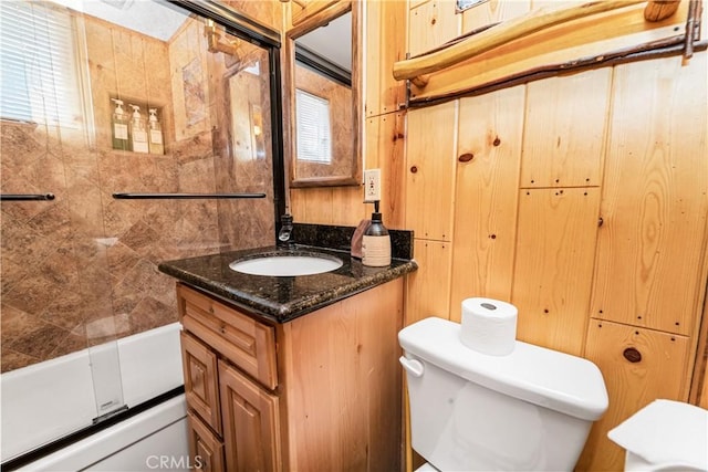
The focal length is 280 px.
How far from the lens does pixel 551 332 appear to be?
0.71 metres

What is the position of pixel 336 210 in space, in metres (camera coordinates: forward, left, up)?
(1.15, 0.07, 0.10)

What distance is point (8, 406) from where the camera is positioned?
1.21 meters

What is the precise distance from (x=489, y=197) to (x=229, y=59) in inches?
58.8

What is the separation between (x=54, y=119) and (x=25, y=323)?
975mm

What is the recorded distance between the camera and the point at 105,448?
3.01 feet

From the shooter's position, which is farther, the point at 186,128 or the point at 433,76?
the point at 186,128

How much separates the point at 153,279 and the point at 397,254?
1553 mm

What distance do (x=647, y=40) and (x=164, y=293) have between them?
224 centimetres

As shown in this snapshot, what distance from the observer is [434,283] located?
90cm

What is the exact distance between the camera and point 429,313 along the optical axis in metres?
0.92

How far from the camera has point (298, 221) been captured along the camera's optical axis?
130cm

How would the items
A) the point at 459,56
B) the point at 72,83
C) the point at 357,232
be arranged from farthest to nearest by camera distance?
the point at 72,83 > the point at 357,232 > the point at 459,56

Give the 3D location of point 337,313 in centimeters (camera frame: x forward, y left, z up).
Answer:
(72, 4, -20)

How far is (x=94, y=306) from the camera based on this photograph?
1.38 m

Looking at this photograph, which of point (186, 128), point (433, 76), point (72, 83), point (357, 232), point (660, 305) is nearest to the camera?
point (660, 305)

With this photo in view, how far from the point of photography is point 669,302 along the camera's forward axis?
57 centimetres

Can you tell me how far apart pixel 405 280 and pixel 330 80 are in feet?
2.66

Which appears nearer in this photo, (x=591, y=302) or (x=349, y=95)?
(x=591, y=302)

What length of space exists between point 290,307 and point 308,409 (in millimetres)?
294

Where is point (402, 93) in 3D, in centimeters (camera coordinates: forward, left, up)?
(92, -16, 46)

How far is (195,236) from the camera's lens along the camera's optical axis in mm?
1811

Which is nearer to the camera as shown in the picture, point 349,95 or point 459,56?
point 459,56
